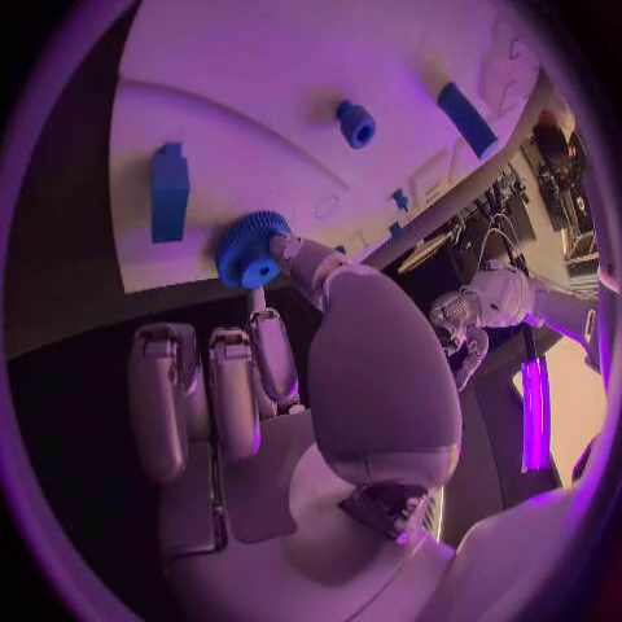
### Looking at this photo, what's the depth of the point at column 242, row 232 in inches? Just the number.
4.0

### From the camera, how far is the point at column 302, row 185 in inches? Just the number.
4.1

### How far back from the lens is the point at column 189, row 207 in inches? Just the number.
2.8

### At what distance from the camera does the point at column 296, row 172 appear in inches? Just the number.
3.6

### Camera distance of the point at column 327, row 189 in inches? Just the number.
4.6

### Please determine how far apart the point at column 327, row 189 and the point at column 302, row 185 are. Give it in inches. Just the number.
0.9

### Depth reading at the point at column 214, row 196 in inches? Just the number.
3.0

